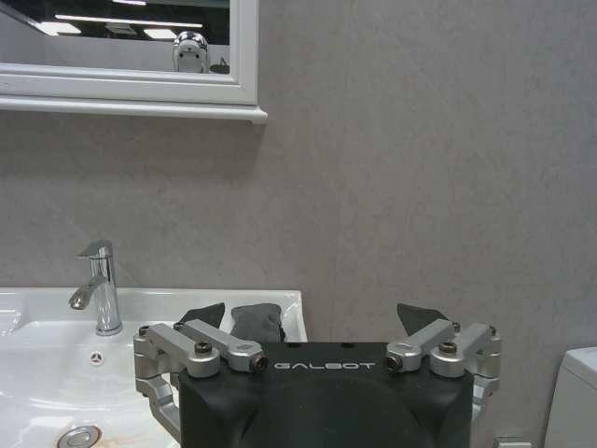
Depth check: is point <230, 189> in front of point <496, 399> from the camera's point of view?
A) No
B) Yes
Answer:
B) Yes
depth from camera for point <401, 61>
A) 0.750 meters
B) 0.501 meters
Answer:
A) 0.750 meters
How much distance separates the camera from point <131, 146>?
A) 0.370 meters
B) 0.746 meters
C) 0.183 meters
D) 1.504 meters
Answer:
B) 0.746 meters
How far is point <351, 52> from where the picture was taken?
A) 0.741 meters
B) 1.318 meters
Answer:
A) 0.741 meters
